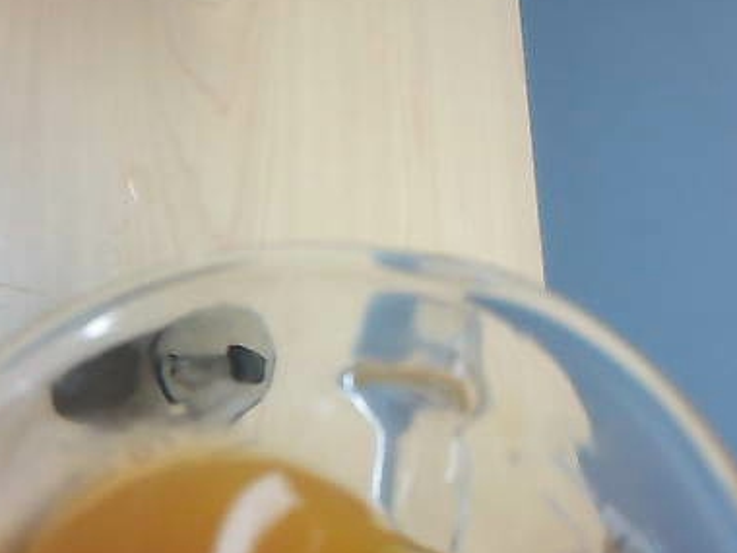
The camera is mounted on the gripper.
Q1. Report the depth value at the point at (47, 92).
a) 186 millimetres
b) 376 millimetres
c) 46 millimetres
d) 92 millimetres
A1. b

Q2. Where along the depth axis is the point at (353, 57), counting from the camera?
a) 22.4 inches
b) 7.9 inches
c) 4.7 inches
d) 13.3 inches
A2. a

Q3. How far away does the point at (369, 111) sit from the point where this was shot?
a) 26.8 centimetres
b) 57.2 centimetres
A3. b

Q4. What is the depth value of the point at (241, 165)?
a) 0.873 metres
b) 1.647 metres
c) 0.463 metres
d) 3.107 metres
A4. c

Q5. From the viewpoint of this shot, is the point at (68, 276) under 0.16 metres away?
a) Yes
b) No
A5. b

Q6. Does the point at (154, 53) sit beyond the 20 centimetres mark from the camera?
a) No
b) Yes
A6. b

